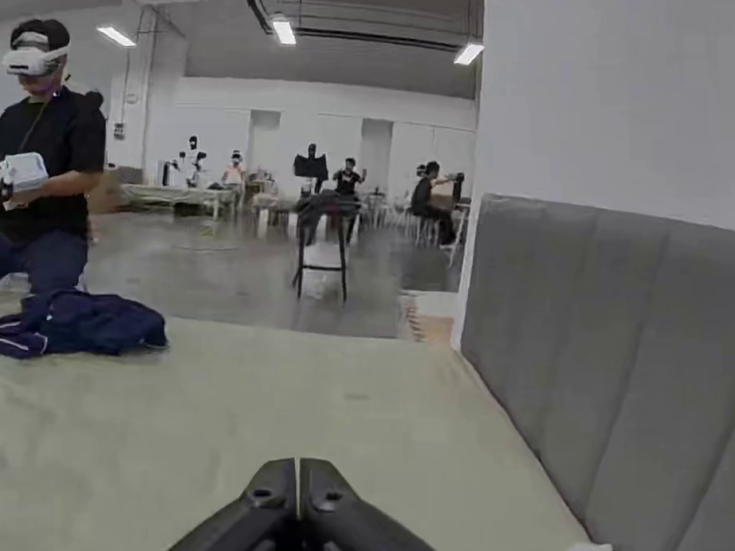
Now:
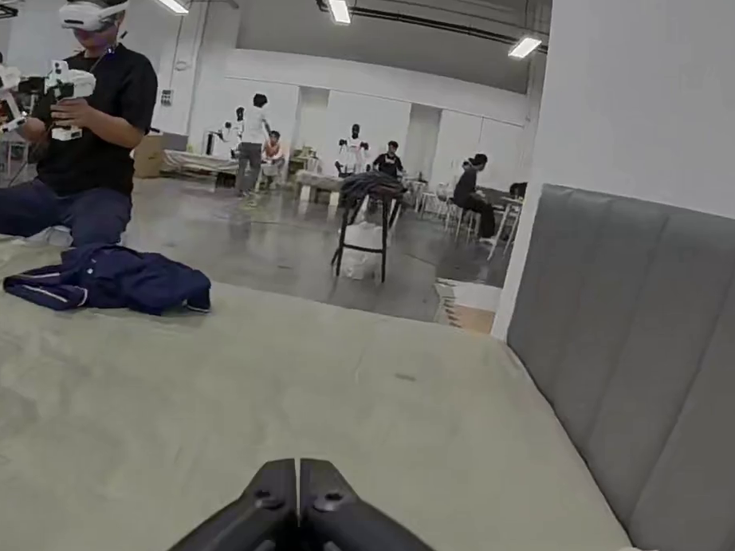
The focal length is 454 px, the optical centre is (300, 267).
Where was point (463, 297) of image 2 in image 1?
[425, 307]
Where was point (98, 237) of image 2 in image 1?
[56, 281]
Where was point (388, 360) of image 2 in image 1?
[342, 380]
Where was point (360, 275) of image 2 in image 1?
[321, 295]
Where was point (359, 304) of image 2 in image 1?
[318, 325]
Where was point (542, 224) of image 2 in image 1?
[483, 234]
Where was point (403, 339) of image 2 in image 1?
[357, 358]
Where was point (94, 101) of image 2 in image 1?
[42, 150]
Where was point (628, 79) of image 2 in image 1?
[557, 84]
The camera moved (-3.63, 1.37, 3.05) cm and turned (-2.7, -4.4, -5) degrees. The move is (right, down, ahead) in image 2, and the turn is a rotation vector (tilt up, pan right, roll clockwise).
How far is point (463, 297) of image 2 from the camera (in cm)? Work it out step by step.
In image 1: (425, 307)
Lens distortion: small
Corrected for the turn = (425, 307) rotated by (2.7, 4.4, 5) degrees = (460, 299)
Shift in x = 460 - 463 = -3 px, too small to triangulate
Depth by eye ~ 313.6 cm
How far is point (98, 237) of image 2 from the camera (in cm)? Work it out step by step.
In image 1: (56, 281)
Lens distortion: too large to triangulate
Depth by eye ~ 136.0 cm
